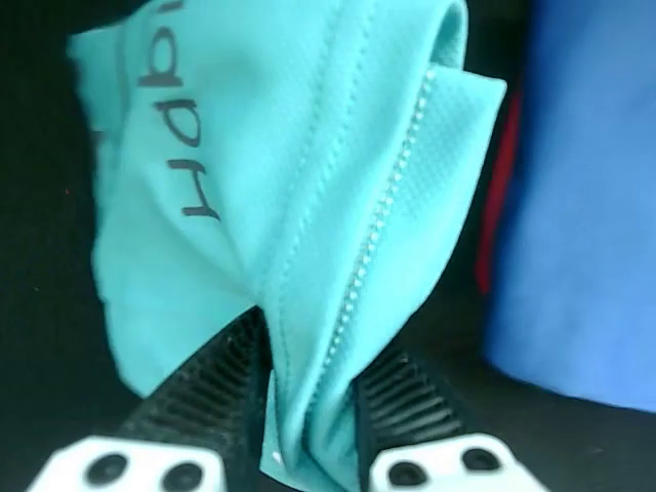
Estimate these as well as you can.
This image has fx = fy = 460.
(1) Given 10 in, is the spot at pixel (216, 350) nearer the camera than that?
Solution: Yes
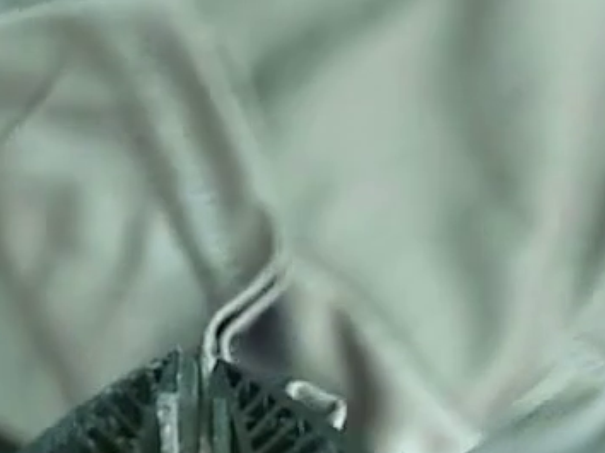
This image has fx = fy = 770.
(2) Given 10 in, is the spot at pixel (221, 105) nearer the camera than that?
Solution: Yes
